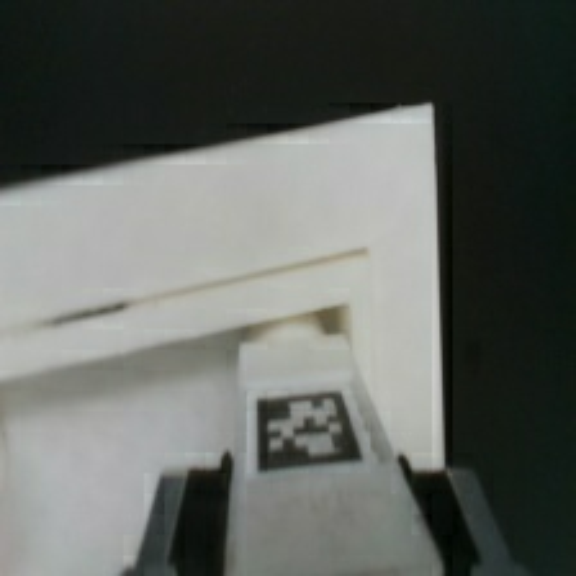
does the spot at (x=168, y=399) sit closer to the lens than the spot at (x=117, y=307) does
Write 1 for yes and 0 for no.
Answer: 0
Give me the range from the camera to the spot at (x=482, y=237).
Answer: approx. 0.147 meters
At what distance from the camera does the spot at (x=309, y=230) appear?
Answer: approx. 0.114 meters
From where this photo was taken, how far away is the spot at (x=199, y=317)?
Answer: approx. 0.116 meters
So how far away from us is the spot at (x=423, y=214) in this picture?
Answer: approx. 0.115 meters
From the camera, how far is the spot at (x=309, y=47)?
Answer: approx. 0.135 meters
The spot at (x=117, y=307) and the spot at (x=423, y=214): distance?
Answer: approx. 0.088 meters
